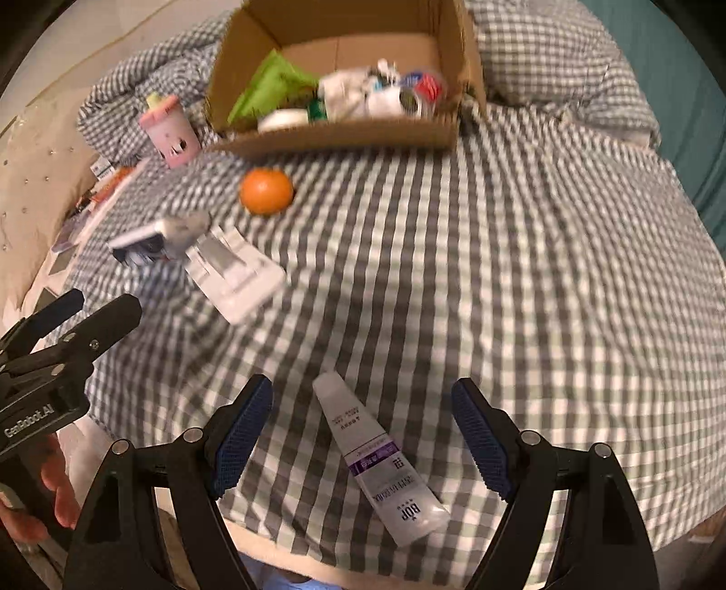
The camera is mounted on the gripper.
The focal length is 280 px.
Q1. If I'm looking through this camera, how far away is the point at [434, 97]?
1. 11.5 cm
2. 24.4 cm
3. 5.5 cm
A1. 2

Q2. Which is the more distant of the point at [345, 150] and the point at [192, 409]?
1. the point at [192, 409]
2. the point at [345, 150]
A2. 2

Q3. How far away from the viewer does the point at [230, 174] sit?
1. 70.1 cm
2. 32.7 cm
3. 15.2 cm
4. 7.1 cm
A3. 2

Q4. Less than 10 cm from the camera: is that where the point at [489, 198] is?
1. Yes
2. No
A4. 2

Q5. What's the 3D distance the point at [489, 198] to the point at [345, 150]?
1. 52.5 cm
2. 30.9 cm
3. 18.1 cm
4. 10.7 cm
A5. 3

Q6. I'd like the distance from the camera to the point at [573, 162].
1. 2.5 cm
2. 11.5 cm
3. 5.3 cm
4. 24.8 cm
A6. 4

